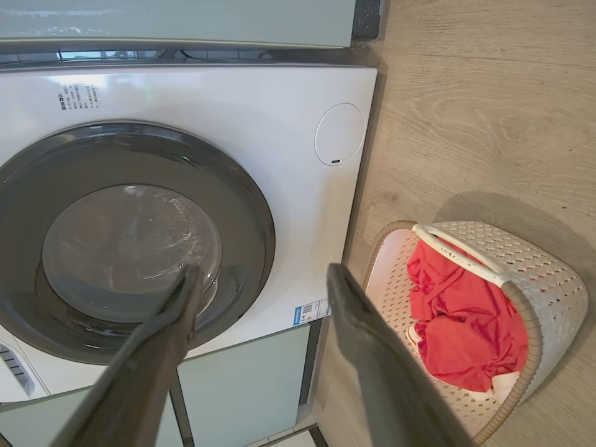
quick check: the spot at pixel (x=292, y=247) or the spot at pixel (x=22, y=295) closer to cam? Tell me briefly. The spot at pixel (x=22, y=295), it seems.
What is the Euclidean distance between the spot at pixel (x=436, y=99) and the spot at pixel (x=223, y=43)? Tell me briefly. I get 34.0 centimeters.
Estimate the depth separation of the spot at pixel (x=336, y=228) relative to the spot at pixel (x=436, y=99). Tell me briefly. About 20.0 centimeters.
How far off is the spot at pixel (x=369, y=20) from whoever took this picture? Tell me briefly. The depth is 53.5 centimeters.
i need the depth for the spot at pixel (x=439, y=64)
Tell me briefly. It's about 48.5 centimeters away.
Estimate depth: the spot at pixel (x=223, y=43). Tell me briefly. Roughly 43.8 centimeters.
